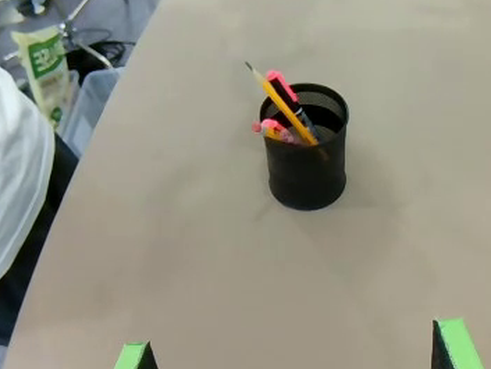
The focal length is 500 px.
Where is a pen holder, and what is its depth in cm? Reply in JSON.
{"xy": [308, 178], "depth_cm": 47.6}
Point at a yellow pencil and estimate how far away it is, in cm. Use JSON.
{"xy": [302, 130], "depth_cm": 45.1}
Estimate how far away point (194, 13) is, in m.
0.742
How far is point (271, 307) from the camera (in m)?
0.460
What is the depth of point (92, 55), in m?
2.041
